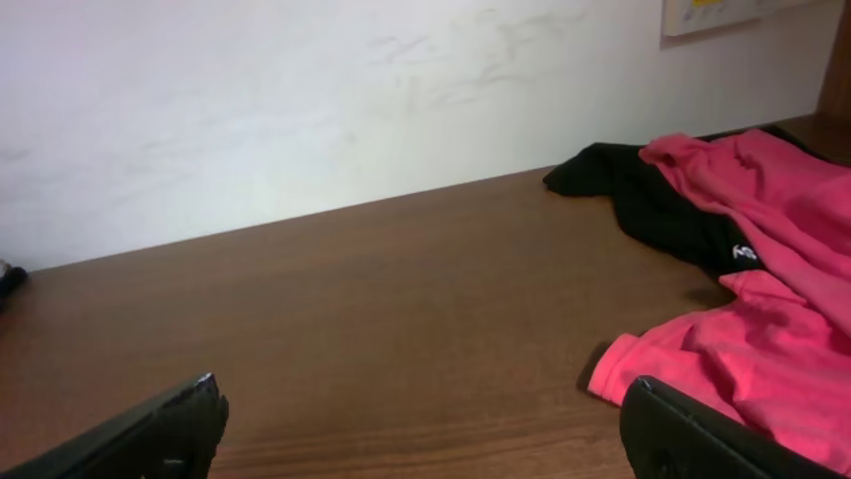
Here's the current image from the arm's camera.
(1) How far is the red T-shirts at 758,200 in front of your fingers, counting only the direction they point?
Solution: 29.2 cm
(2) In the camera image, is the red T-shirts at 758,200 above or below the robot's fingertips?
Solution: above
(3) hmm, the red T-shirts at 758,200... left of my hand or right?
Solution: right
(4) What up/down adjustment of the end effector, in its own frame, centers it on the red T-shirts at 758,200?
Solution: 5.6 cm down
